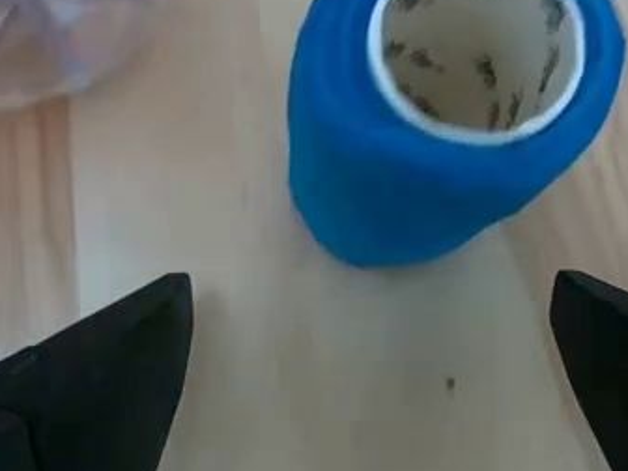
* **in-plane offset from the gripper's centerline to the blue tape roll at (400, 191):** Right 0 inches, then up 1 inch
